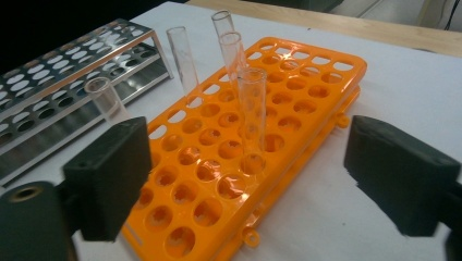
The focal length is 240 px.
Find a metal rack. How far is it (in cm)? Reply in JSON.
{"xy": [48, 112], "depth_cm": 27.2}
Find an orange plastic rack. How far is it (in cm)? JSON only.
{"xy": [203, 206], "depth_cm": 15.2}
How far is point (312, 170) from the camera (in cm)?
20.8
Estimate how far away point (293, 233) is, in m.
0.18
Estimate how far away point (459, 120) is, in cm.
21.5
